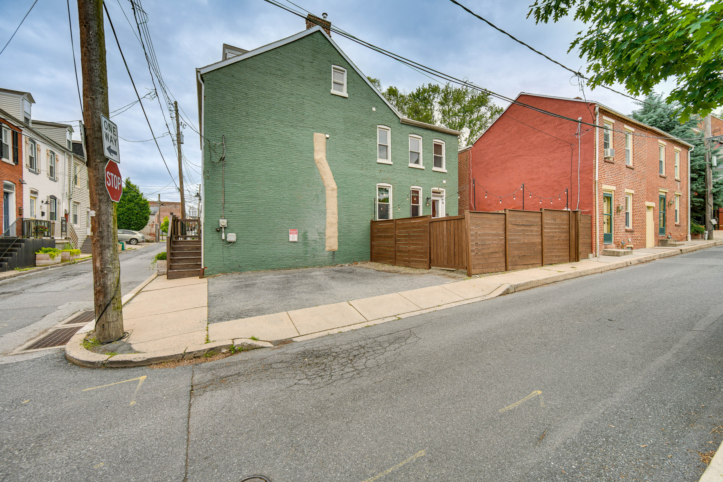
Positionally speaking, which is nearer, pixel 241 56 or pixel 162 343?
pixel 162 343

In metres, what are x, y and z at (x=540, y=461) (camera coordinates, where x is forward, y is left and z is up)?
(2.15, -1.29, -1.59)

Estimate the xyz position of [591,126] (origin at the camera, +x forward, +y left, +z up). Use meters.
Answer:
(14.06, -10.85, 5.38)

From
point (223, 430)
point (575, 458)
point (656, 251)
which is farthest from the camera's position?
point (656, 251)

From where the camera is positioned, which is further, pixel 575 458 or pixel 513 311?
pixel 513 311

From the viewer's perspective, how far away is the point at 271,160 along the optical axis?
12180mm

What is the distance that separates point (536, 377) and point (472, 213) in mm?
6491

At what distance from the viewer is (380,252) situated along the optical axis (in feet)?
45.0

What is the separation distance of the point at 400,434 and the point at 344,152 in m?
12.8

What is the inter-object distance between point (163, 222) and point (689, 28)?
5549 cm

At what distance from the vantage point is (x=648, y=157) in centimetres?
1733

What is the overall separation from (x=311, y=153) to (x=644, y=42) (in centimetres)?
1083

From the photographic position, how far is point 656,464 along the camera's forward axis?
210 centimetres

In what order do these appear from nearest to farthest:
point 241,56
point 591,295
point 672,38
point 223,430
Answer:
point 223,430
point 672,38
point 591,295
point 241,56

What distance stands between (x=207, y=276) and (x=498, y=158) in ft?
58.9

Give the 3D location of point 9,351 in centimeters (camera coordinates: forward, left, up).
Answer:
(455, 537, -169)

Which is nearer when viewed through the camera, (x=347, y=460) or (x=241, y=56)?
(x=347, y=460)

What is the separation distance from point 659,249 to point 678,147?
9.16 m

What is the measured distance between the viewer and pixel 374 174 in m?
14.7

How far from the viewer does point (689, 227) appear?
20312 millimetres

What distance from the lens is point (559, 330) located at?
478 centimetres

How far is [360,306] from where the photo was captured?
260 inches

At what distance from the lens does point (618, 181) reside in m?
15.2
